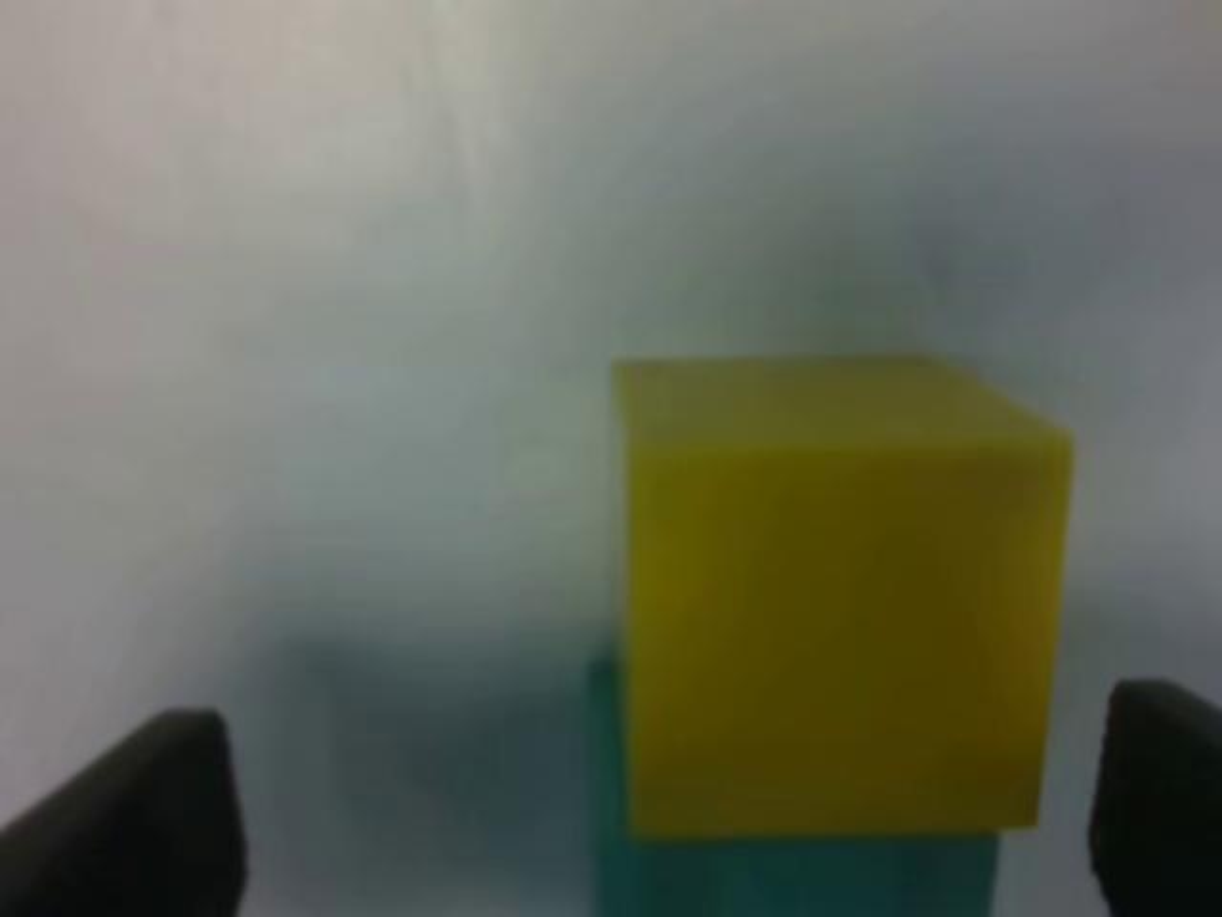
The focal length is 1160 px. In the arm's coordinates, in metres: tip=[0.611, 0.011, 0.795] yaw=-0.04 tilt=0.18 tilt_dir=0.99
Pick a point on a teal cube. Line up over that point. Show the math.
Teal cube: pixel (802, 874)
Going straight down, the gripper lands at: (639, 749)
Offset right in the image ≈ 0.014 m
Offset up in the image ≈ -0.008 m
Image right, in the arm's axes = (cos(yaw), sin(yaw)) = (cos(-0.04), sin(-0.04)) = (0.999, -0.040)
Image up, in the arm's axes = (-sin(yaw), cos(yaw)) = (0.040, 0.999)
Move = offset right · image right + offset up · image up = 0.014 · (0.999, -0.040) + (-0.008) · (0.040, 0.999) = (0.014, -0.009) m
New position = tip + move = (0.611, 0.011) + (0.014, -0.009) = (0.625, 0.002) m
Distance to move = √(0.014² + (-0.009)²) = 0.017 m
Already lined up (within 0.02 m)? 0.017 < 0.02, so yes
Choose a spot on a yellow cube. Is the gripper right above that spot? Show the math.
Yellow cube: pixel (831, 593)
Going straight down, the gripper lands at: (639, 749)
Offset right in the image ≈ 0.015 m
Offset up in the image ≈ 0.022 m
Image right, in the arm's axes = (cos(yaw), sin(yaw)) = (cos(-0.04), sin(-0.04)) = (0.999, -0.040)
Image up, in the arm's axes = (-sin(yaw), cos(yaw)) = (0.040, 0.999)
Move = offset right · image right + offset up · image up = 0.015 · (0.999, -0.040) + 0.022 · (0.040, 0.999) = (0.016, 0.021) m
New position = tip + move = (0.611, 0.011) + (0.016, 0.021) = (0.627, 0.032) m
Distance to move = √(0.016² + 0.021²) = 0.026 m
Lined up (within 0.02 m)? 0.026 ≥ 0.02, so no
